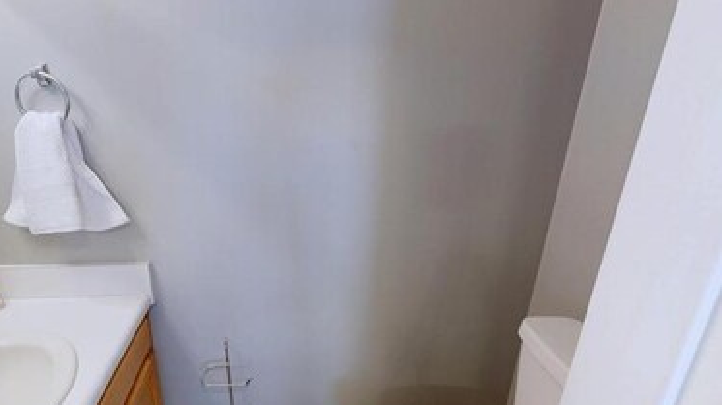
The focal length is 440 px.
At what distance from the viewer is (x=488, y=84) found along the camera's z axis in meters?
1.41

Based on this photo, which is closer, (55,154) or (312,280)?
(55,154)

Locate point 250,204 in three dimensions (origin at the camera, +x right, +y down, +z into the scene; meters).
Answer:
(-0.36, 0.01, 1.35)

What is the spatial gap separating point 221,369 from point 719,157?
1.51 metres

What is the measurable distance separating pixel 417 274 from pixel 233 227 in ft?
2.11

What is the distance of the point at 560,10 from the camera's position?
4.54ft

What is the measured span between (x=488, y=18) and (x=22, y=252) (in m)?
1.59

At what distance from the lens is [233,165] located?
1307mm

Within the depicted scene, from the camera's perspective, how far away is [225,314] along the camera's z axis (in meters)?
1.45

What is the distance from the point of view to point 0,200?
1.19m

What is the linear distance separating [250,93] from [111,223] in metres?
0.58

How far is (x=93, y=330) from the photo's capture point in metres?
1.13

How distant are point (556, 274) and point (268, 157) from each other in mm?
1008

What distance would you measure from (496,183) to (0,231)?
1588 millimetres

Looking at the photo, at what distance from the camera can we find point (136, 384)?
1211mm

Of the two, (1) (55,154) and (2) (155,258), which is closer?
(1) (55,154)

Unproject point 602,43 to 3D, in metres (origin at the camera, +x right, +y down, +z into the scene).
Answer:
(0.66, -0.45, 1.40)

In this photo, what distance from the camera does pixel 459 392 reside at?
1720 mm

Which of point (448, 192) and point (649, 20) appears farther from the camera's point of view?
point (448, 192)

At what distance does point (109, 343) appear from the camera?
42.4 inches

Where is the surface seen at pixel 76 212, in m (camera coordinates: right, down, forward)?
(-0.84, 0.03, 1.16)
